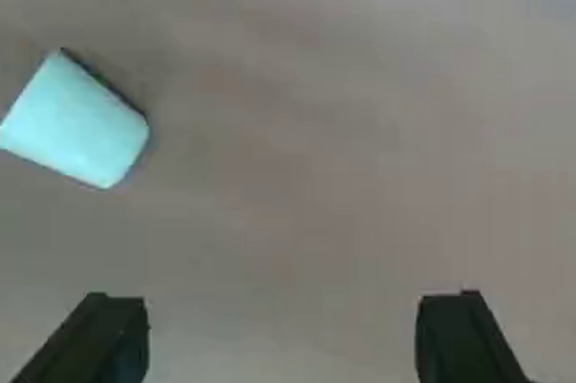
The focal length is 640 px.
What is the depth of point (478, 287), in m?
0.540
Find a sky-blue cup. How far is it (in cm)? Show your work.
Location: (66, 123)
Opposite edges: (20, 93), (128, 168)
Span in pixels = √((128 - 20)² + (168 - 93)²) = 131 px
Real span ≈ 8.4 cm
Depth = focal length × real span / span in pixels = 640 × 8.4 / 131 = 41.0 cm
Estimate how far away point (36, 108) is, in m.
0.401
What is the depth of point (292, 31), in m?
0.460
